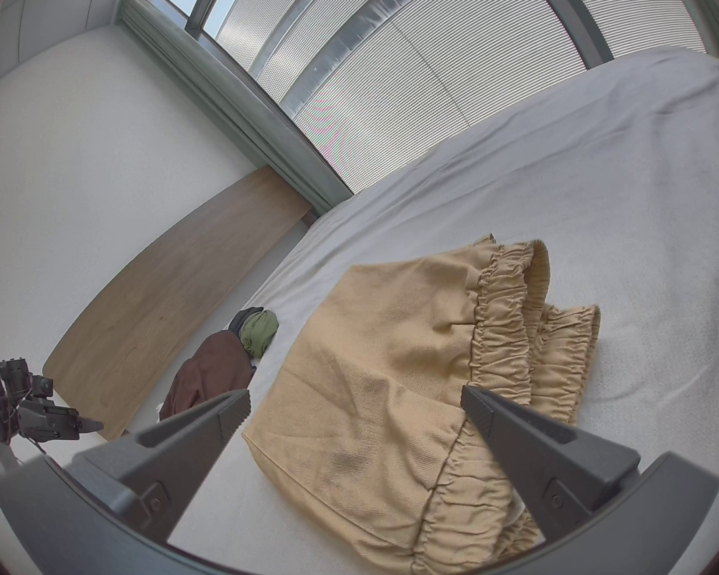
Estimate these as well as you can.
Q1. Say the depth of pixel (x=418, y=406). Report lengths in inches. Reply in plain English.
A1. The distance between the lens and pixel (x=418, y=406) is 4 inches.

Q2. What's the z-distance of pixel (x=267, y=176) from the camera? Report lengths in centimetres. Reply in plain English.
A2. Relative to the camera, pixel (x=267, y=176) sits at a depth of 117 centimetres.

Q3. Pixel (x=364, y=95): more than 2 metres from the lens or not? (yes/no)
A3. no

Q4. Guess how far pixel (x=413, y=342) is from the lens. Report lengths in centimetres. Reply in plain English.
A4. Relative to the camera, pixel (x=413, y=342) sits at a depth of 14 centimetres.

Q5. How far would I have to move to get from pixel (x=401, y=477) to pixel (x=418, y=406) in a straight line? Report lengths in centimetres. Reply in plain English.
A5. Measured point to point, pixel (x=401, y=477) and pixel (x=418, y=406) are 4 centimetres apart.

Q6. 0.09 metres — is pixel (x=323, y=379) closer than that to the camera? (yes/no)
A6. no

